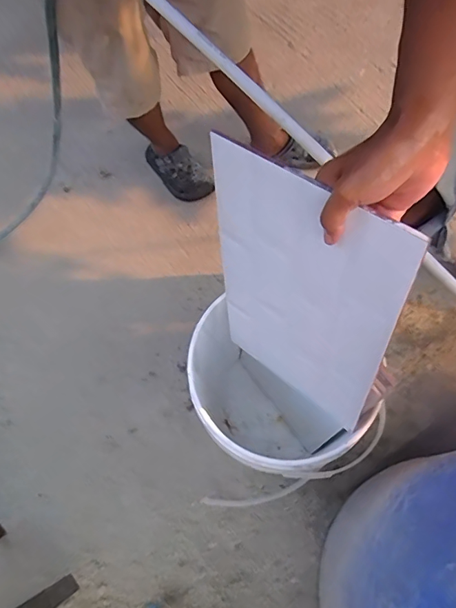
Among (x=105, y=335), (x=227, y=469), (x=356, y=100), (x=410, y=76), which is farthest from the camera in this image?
(x=356, y=100)

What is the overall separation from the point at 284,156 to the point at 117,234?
1.688 ft

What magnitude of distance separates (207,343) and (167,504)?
0.440 meters

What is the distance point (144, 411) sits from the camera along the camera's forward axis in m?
1.064

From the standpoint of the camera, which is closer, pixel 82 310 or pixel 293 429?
pixel 293 429

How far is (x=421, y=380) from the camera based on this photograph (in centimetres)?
105.0

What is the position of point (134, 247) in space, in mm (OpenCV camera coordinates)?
(-255, -155, 1246)

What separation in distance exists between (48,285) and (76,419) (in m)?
0.364

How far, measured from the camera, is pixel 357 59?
1497 mm

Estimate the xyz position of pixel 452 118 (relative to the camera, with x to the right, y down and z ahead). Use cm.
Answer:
(17.5, -14.5, 35.5)

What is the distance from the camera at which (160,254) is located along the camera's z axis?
1222 mm

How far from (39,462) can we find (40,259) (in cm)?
52.6

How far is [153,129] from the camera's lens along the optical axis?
1.150 meters

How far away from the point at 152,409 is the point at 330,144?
920 millimetres

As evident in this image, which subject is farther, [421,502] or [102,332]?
[102,332]

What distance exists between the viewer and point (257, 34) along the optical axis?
5.239 ft

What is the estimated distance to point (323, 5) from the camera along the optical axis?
162.9 centimetres

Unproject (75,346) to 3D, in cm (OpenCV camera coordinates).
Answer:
(-38.2, 10.6, 114.0)

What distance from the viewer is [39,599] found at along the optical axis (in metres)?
0.694

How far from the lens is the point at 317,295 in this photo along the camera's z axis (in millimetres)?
512

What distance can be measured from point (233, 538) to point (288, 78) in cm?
137.1

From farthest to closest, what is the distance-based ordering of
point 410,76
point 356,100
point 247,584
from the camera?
point 356,100 → point 247,584 → point 410,76
